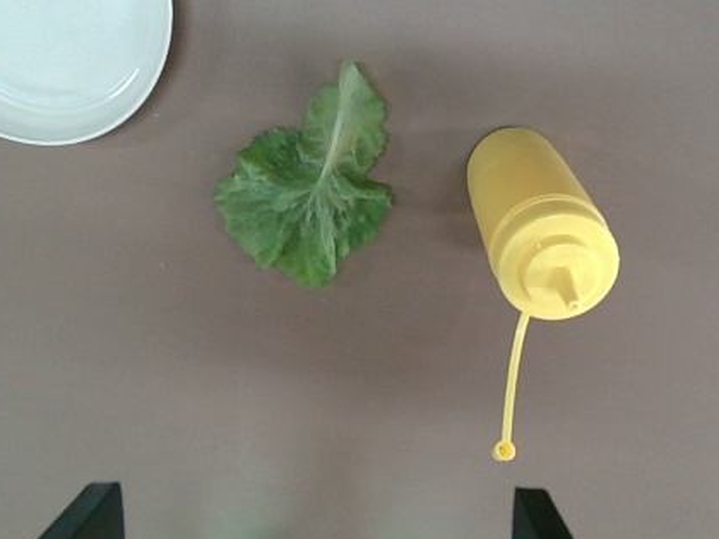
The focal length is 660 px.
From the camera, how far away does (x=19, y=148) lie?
49.2 cm

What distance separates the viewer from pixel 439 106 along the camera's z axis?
46.4 cm

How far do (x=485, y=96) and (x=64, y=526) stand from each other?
1.306 feet

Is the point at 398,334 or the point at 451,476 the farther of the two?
the point at 451,476

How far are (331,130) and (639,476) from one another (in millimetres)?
427

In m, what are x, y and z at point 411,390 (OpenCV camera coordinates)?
(0.045, 0.105, 0.575)

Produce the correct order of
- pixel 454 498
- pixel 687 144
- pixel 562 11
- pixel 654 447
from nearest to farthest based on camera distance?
pixel 562 11 → pixel 687 144 → pixel 654 447 → pixel 454 498

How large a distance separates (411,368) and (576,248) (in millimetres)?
267

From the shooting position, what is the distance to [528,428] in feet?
1.928

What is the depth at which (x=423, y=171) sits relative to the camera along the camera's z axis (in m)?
0.487

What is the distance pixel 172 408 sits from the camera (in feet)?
1.954

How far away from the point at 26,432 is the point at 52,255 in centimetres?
19.2

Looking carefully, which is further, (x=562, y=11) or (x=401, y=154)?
(x=401, y=154)

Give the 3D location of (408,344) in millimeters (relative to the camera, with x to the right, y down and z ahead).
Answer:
(41, 63, 555)

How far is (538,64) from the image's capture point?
44.7cm

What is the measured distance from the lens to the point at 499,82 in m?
0.454

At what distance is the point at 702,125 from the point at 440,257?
0.209 m

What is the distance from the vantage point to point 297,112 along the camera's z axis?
472 mm

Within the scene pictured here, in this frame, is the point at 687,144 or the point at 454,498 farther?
the point at 454,498

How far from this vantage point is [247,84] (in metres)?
0.464

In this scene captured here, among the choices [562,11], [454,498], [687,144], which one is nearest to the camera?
[562,11]

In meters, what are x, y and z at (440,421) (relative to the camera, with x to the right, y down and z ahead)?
(0.072, 0.135, 0.589)

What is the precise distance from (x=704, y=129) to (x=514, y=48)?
0.149 m
